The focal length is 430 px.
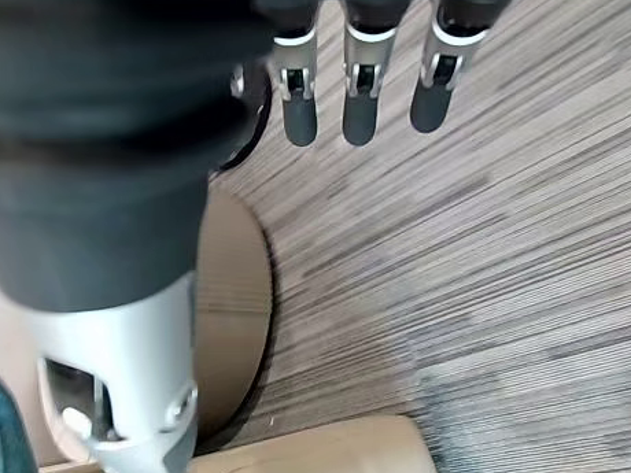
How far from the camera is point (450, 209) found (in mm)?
721

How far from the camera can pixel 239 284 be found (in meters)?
0.840

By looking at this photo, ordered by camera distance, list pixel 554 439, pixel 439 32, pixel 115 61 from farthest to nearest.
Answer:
pixel 554 439 → pixel 439 32 → pixel 115 61

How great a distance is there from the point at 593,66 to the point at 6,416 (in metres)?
0.774

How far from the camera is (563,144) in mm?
634

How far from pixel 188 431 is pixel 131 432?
1.9 centimetres

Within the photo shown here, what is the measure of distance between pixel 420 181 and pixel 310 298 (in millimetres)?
309

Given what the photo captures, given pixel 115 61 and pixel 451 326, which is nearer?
pixel 115 61

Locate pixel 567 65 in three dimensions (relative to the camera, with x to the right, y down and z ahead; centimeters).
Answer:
(35.7, -24.5, 64.7)

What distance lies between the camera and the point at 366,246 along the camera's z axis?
2.646 ft

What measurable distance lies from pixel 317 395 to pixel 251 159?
0.568 meters

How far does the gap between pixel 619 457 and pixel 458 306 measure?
249mm

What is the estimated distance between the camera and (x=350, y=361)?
0.789 meters

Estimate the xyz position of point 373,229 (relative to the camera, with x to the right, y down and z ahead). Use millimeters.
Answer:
(106, -13, 803)

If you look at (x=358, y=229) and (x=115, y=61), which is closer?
(x=115, y=61)

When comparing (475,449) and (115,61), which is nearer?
(115,61)

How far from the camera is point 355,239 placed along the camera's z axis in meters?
0.825

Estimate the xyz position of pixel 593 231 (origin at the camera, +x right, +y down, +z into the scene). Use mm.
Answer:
(358, -8, 598)

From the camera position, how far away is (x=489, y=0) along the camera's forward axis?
95mm

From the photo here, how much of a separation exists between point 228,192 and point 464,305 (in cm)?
64.5

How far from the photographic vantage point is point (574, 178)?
0.621 metres

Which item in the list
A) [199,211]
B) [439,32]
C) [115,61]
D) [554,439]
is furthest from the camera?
[554,439]

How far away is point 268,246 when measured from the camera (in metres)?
0.969
